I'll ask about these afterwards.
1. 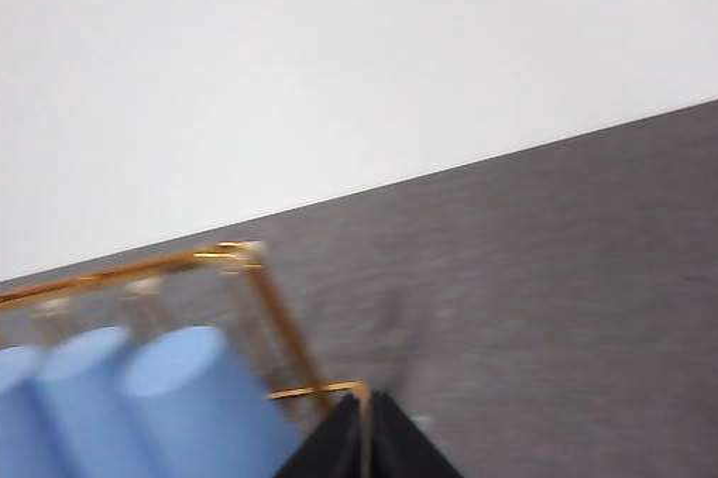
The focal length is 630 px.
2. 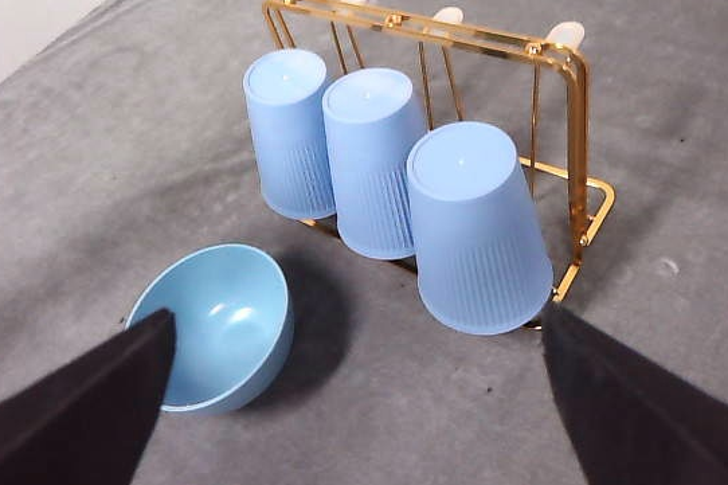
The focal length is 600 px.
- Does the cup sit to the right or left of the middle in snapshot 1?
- left
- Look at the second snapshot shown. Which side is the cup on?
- right
